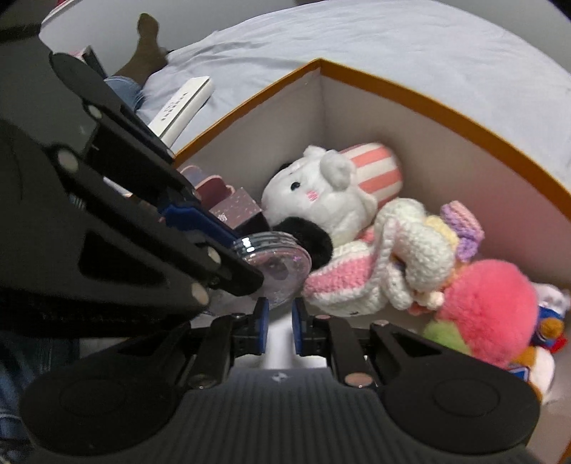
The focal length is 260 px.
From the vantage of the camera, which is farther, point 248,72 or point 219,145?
point 248,72

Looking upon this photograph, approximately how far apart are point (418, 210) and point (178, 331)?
0.15m

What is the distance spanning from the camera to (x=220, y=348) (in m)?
0.07

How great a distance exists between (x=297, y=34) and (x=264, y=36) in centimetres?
7.6

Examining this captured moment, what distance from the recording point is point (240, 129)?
0.19m

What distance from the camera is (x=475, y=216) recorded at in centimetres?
16.9

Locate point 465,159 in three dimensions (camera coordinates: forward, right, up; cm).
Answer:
(14.5, 12.5, 5.4)

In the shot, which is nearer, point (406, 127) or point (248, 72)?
point (406, 127)

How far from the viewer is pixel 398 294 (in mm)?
150

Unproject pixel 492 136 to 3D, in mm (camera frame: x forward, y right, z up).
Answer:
(120, 132, 65)

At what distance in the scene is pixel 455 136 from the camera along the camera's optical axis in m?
0.14

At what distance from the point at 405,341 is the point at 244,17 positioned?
3.274ft

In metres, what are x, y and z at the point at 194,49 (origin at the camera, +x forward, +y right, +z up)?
(0.512, -0.217, 0.468)

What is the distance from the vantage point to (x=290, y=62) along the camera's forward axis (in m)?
0.39

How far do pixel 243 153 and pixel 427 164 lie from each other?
0.14 m

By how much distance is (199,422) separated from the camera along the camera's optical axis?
4.0cm

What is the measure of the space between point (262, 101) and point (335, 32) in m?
0.47

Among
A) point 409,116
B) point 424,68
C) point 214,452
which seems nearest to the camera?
point 214,452

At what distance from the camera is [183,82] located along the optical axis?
412mm

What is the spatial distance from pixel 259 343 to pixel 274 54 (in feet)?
1.69

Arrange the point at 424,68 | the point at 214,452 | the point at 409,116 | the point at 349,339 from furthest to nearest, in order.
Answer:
the point at 424,68
the point at 409,116
the point at 349,339
the point at 214,452

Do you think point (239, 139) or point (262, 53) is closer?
point (239, 139)

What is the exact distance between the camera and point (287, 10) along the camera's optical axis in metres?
0.61
